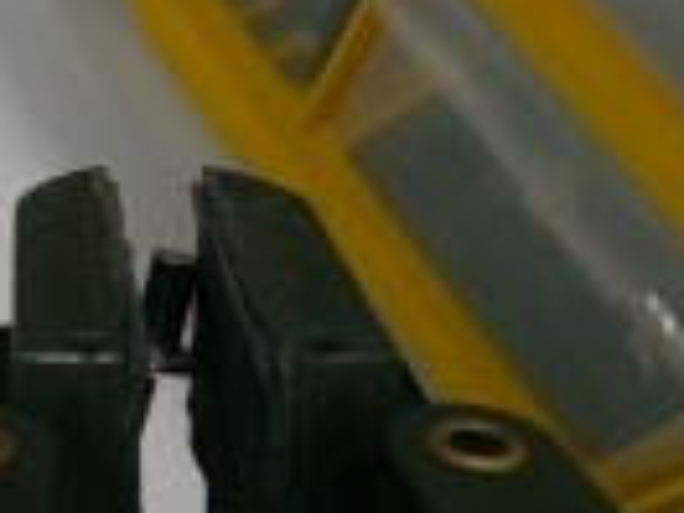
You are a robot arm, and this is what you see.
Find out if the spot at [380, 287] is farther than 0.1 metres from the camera Yes
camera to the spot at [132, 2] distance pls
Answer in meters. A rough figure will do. 0.34
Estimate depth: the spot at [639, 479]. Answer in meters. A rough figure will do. 0.28
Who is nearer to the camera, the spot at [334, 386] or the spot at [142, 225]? spot at [334, 386]
